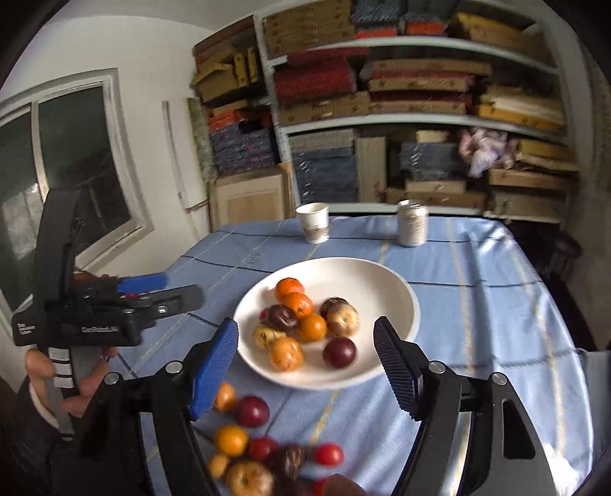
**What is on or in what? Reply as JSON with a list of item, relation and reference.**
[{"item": "bowl", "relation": "on", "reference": "table"}, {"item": "paper cup", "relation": "on", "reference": "table"}, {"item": "can", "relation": "on", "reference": "table"}, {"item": "boxes", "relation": "on", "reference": "shelves"}]

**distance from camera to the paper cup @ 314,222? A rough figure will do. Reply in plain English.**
It's roughly 21 inches from the lens.

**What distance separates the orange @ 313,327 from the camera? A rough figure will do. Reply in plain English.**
11 inches, roughly.

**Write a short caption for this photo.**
A robotic gripper reaches toward a table with a bowl of fruit in a room with stocked shelves.

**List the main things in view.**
bowl, fruit, paper cup, can, tablecloth, grippers, shelves, boxes, window

